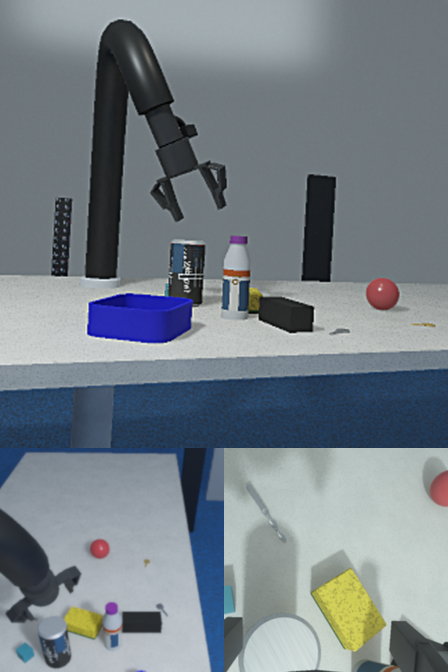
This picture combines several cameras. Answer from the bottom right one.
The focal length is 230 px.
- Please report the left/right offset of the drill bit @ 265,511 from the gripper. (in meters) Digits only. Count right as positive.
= -0.078
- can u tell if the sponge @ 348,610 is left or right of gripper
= right
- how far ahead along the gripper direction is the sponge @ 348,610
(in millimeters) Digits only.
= 154
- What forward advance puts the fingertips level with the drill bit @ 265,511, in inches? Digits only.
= 8.1
